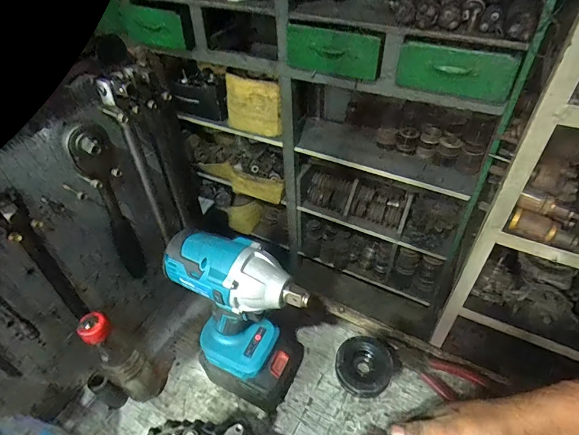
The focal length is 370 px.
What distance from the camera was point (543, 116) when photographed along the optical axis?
0.662m

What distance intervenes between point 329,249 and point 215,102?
0.803m

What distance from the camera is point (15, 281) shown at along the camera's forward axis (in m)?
0.393

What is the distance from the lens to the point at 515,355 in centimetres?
122.8

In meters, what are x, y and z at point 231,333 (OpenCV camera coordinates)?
(-0.072, 0.143, 0.452)

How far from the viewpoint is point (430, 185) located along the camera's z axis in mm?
1190

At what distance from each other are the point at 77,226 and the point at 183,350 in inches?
10.27

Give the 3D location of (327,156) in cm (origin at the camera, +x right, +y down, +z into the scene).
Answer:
(13.5, -21.5, 129.6)

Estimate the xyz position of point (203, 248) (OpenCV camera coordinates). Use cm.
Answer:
(-8.0, 2.9, 34.4)

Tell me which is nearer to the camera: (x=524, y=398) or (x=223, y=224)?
(x=524, y=398)

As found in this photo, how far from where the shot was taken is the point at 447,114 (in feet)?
4.045

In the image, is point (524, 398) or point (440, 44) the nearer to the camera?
point (524, 398)

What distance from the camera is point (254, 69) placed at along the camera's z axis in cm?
120.5

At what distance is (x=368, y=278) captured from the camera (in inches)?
65.84

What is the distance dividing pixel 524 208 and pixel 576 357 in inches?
20.29

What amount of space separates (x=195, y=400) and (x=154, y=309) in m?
0.157

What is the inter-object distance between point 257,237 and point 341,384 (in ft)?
4.303

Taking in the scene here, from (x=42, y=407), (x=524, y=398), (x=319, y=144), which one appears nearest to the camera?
(x=524, y=398)

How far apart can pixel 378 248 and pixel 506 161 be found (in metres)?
0.614

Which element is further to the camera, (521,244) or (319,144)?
(319,144)

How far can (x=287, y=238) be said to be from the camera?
174.8 centimetres

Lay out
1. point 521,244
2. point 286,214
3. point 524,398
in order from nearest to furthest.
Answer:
point 524,398 → point 521,244 → point 286,214

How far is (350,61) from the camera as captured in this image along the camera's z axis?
3.260 feet
